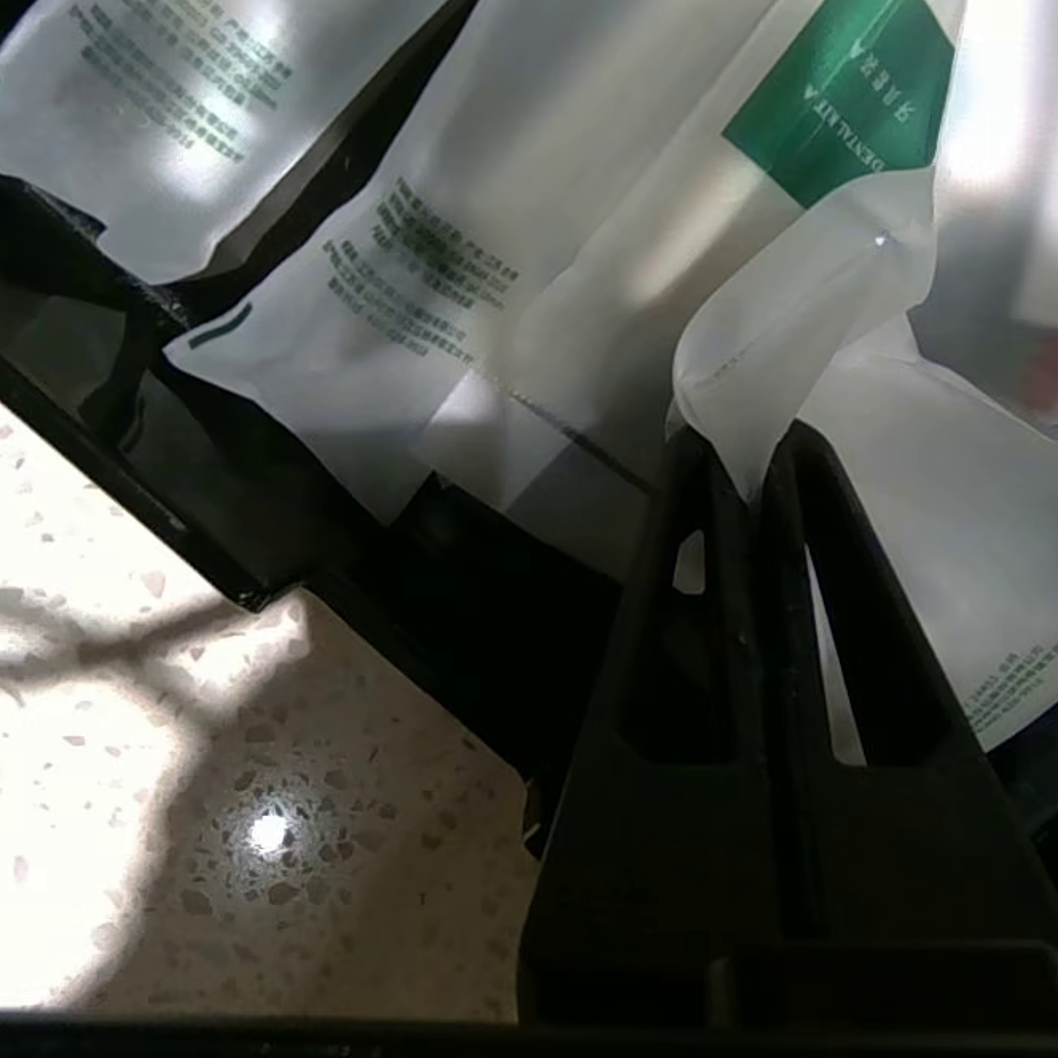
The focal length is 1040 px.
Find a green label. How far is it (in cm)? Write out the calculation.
Pixel: (838, 120)
Endpoints: (790, 194), (931, 11)
Apparent size = sqrt((931 - 790)**2 + (194 - 11)**2) = 231 px
True size ~ 2.8 cm
Distance = focal length * true size / apparent size = 1040 * 2.8 / 231 = 12.6 cm
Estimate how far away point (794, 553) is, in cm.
11.1
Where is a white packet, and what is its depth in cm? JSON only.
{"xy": [215, 24], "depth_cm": 13.1}
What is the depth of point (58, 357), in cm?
12.6
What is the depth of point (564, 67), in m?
0.13
